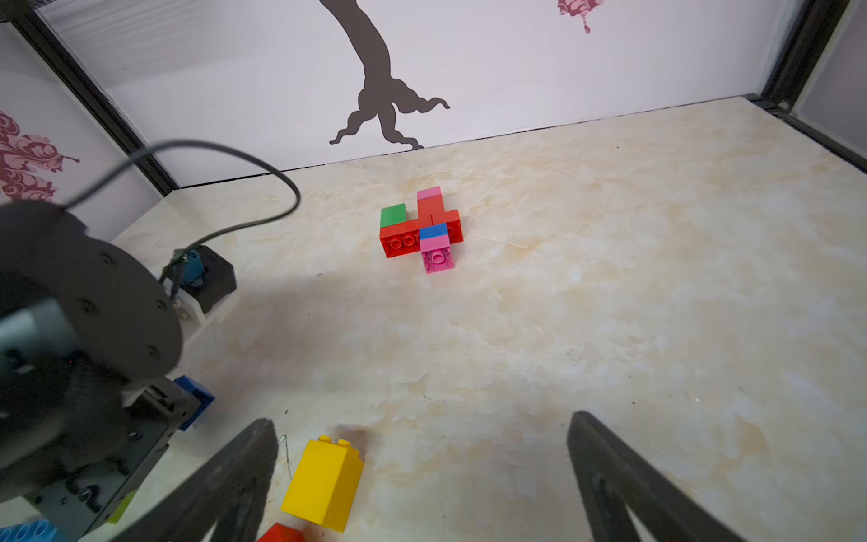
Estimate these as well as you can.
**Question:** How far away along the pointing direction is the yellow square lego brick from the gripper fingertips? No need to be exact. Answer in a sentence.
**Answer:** Depth-wise, along the approach, the yellow square lego brick lies in front of the fingers by 0.05 meters.

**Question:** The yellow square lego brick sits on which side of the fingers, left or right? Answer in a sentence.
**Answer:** Measured against the claw, the yellow square lego brick lies left.

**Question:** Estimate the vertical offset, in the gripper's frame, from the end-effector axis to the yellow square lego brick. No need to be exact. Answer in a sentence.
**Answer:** Aligning the fingers with the yellow square lego brick, as seen in the wrist camera, takes a vertical move of 0.12 meters down.

